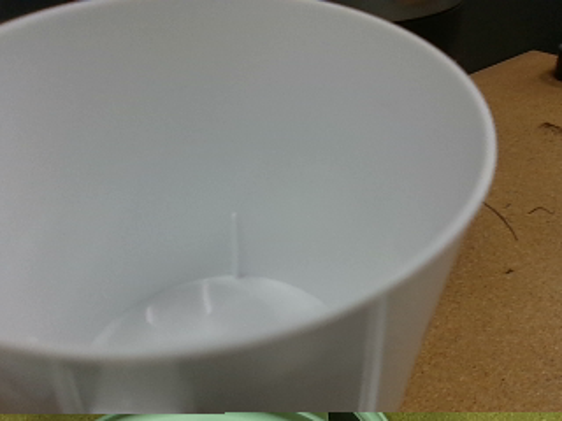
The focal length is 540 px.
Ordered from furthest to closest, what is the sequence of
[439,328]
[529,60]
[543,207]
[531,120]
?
[529,60] → [531,120] → [543,207] → [439,328]

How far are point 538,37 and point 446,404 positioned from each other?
874 mm

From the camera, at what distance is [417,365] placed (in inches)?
17.23

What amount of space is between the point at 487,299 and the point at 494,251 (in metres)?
0.073

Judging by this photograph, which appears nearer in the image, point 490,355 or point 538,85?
point 490,355

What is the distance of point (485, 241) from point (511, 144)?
22.9cm

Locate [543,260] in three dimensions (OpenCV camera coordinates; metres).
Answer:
(0.248, 0.050, 0.530)

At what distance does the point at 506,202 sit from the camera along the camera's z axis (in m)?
0.619

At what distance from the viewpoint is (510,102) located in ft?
2.777

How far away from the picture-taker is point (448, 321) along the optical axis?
0.473 m

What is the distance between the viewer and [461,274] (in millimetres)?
523

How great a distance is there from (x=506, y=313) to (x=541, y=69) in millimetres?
634

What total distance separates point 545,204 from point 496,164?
10.1 cm

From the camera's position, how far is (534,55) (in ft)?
3.321

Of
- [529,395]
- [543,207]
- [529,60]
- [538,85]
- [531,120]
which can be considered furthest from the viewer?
[529,60]

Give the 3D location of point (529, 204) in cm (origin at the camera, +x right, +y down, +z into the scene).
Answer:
(27.1, -0.6, 61.2)

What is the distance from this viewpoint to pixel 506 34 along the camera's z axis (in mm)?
977

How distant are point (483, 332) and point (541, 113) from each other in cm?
47.5

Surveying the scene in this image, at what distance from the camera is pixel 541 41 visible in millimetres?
1057

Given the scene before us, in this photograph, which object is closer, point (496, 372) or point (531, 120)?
point (496, 372)

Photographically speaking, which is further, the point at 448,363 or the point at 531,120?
the point at 531,120

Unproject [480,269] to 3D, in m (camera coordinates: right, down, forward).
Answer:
(0.186, 0.058, 0.528)

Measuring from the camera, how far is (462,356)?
0.441 meters
